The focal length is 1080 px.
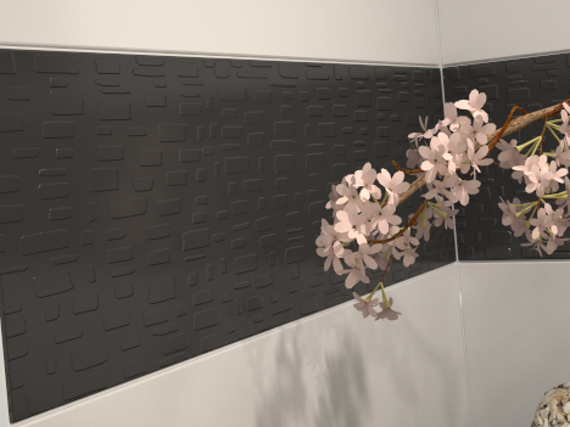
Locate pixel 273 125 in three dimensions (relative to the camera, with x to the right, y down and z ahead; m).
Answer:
(-0.01, -0.09, 1.13)

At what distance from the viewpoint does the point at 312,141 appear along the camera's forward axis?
1.20 meters

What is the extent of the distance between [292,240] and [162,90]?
0.26 m

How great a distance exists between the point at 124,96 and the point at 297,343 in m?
0.37

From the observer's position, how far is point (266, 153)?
1.11 m

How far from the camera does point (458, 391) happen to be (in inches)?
60.5

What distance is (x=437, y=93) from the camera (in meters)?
1.52

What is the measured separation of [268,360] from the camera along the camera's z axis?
3.61ft

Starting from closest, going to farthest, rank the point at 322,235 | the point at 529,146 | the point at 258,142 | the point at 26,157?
the point at 26,157 → the point at 322,235 → the point at 258,142 → the point at 529,146

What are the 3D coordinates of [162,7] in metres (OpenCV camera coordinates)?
(-0.11, -0.19, 0.97)

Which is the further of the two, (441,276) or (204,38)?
(441,276)

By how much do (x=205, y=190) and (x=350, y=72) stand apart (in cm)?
35

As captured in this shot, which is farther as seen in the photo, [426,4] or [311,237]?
[426,4]

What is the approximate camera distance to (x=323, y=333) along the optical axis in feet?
3.95

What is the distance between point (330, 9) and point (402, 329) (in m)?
0.42

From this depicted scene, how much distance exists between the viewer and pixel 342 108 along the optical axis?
1.27m

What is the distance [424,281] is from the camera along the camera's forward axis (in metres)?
1.45

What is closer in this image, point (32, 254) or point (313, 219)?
point (32, 254)

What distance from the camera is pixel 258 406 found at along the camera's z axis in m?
1.08

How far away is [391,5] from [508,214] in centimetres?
45

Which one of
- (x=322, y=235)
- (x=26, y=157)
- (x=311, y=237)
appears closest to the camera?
(x=26, y=157)

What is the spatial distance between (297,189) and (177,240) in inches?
9.0

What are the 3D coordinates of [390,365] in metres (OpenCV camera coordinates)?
(0.13, 0.19, 1.35)
